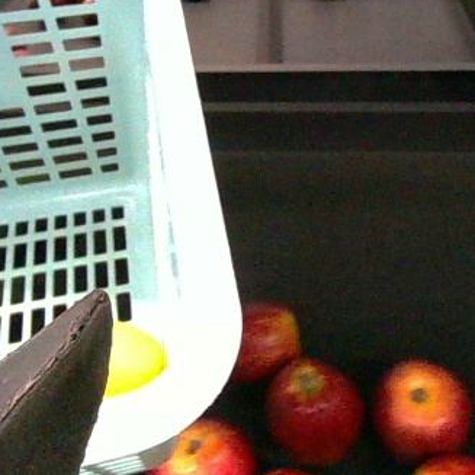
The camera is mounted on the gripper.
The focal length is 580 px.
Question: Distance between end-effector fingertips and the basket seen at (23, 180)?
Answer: 39.5 centimetres.

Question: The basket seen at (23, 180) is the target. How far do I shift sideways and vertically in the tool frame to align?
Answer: Left by 21.6 centimetres / down by 14.3 centimetres.

